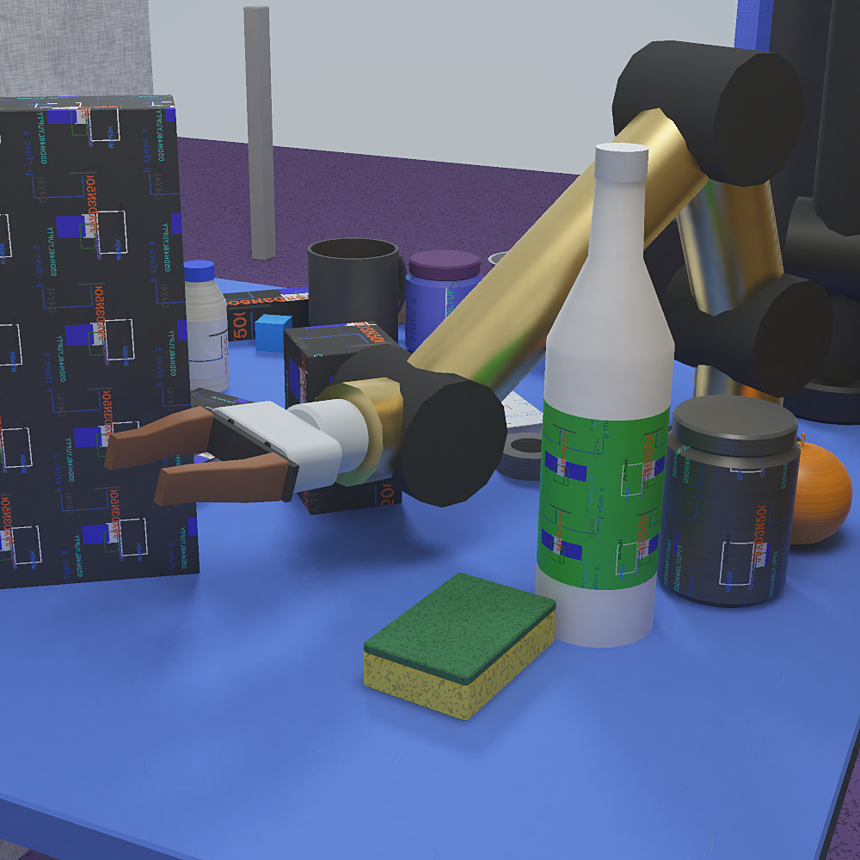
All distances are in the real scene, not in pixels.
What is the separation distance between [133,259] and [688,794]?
455 millimetres

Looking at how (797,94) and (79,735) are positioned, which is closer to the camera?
(79,735)

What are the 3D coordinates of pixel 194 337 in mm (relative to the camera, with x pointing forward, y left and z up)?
(1263, 214, 84)

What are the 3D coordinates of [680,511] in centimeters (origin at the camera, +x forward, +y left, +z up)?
(89.7, -16.2, -5.2)

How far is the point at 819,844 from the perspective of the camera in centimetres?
68.2

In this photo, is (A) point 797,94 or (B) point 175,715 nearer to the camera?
(B) point 175,715

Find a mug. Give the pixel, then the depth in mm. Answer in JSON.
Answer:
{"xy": [356, 283], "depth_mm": 1342}

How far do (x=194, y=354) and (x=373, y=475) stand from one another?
0.418 meters

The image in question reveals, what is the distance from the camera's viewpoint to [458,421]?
3.034 feet

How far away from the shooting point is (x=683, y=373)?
1357mm

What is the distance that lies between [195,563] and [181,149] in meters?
5.526

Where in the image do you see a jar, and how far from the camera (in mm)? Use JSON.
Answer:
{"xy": [728, 500], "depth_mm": 875}

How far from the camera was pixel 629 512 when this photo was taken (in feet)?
2.715

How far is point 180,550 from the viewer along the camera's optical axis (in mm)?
936

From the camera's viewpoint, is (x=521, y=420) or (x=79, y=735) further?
(x=521, y=420)

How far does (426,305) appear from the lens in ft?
4.487

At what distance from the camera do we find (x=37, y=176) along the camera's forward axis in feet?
2.726

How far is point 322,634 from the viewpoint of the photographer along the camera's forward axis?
2.853 ft

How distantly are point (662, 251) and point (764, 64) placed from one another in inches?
117.50
